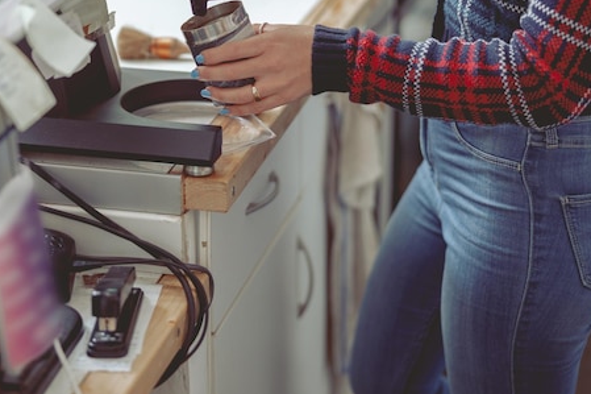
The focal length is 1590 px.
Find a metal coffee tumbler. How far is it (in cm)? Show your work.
Location: (219, 32)
Edge pixels: (217, 5), (219, 103)
Span in pixels = sqrt((219 - 217)^2 + (103 - 5)^2) = 98 px
True span: about 10.3 cm
Depth = focal length * true span / span in pixels = 1590 * 10.3 / 98 = 167.1 cm
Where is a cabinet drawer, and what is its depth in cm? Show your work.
Location: (253, 222)
Edge pixels: (211, 322), (300, 129)
Span in pixels = sqrt((300 - 211)^2 + (322 - 129)^2) = 213 px
True span: about 26.2 cm
Depth = focal length * true span / span in pixels = 1590 * 26.2 / 213 = 195.6 cm
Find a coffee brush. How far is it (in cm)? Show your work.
Location: (148, 45)
Edge pixels: (117, 41), (190, 50)
Span in pixels = sqrt((190 - 117)^2 + (50 - 41)^2) = 74 px
True span: about 9.4 cm
Depth = focal length * true span / span in pixels = 1590 * 9.4 / 74 = 202.0 cm
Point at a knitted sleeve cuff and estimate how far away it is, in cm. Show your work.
Location: (329, 59)
Edge pixels: (329, 90), (331, 28)
Span in pixels = sqrt((331 - 329)^2 + (90 - 28)^2) = 62 px
True span: about 6.5 cm
Depth = focal length * true span / span in pixels = 1590 * 6.5 / 62 = 166.7 cm
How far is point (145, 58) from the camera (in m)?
2.059
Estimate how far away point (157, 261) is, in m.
1.705
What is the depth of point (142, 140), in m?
1.724
